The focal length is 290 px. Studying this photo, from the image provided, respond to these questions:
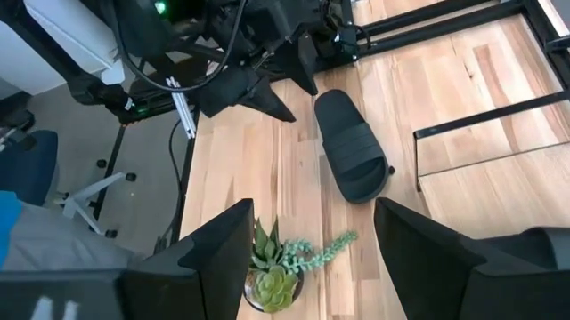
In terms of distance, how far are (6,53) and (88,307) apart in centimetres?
385.8

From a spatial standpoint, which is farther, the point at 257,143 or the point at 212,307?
the point at 257,143

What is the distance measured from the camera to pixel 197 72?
2.593 ft

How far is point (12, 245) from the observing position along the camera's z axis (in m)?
0.661

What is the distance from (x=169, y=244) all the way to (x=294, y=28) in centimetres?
52.5

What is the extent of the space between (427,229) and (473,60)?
586mm

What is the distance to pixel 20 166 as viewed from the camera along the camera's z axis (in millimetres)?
1547

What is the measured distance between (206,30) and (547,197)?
45.8 cm

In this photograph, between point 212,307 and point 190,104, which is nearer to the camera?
point 212,307

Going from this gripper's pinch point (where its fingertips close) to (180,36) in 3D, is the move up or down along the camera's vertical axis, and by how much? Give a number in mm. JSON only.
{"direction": "up", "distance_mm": 136}

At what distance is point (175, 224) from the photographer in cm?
63.6

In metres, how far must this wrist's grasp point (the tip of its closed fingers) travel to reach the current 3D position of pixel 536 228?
0.347

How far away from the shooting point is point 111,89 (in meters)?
0.757

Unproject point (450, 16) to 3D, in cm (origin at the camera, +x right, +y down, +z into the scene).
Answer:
(33.2, -29.8, 59.1)

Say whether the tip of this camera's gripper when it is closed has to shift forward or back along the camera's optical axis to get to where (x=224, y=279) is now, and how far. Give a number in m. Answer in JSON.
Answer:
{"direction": "back", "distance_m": 0.037}

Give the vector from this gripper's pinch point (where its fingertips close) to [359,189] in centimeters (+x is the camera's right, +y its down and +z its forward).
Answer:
(10.7, 3.2, 38.0)

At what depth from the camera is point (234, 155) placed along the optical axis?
656 millimetres

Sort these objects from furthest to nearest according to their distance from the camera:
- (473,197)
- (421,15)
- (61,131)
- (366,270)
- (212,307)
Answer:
(61,131) → (421,15) → (366,270) → (473,197) → (212,307)

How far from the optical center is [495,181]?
1.288 ft

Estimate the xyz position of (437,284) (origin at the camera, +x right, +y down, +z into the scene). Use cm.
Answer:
(3.5, 3.0, 6.8)

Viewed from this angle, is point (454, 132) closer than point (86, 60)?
Yes

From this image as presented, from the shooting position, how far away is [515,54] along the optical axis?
509 millimetres

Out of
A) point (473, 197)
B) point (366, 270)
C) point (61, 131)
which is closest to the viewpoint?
point (473, 197)

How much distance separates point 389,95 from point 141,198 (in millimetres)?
1837

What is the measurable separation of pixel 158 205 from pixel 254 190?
1.465 m

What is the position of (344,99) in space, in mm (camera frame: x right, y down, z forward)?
(107, -121, 570)

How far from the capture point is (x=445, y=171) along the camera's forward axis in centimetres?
42.8
